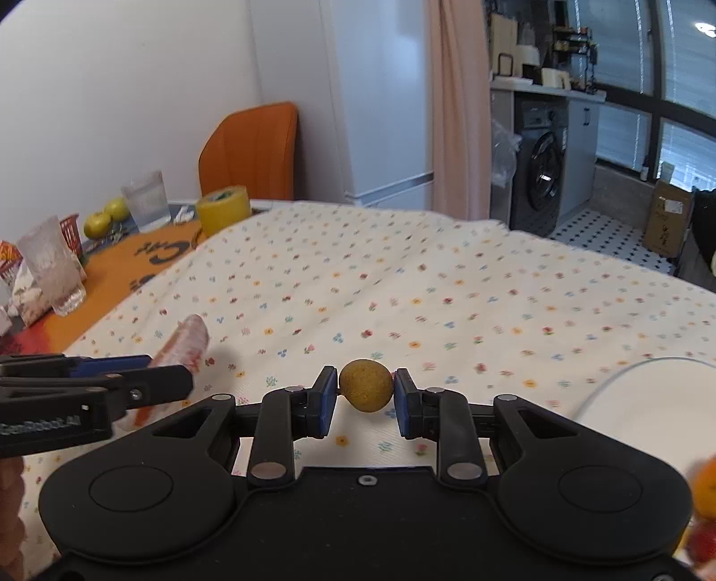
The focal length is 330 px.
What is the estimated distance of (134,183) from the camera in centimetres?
47.8

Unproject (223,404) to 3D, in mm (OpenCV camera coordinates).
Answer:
(-42, 32, 87)

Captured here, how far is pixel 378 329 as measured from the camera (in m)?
0.25

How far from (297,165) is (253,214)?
668 mm

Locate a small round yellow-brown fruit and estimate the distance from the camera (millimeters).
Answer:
(366, 385), 135 millimeters

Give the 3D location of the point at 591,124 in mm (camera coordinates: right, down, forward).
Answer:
(1523, -1170, 1681)

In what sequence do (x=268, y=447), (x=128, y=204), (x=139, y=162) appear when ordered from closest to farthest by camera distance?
(x=268, y=447) < (x=128, y=204) < (x=139, y=162)

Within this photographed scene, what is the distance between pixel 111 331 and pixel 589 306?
1.531 ft

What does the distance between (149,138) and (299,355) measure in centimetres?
116.9

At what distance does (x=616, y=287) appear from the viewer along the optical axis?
0.26m

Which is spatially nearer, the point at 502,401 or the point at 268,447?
the point at 268,447

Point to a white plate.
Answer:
(649, 402)

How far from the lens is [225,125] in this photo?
3.409 feet

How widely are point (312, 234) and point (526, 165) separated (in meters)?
1.37

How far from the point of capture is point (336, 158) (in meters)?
0.90

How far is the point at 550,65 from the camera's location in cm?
178.9

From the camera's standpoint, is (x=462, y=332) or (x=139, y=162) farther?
(x=139, y=162)

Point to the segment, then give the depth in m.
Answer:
(188, 342), 0.171 m

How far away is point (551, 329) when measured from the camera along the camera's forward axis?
23.1 cm

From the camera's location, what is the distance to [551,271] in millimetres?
294
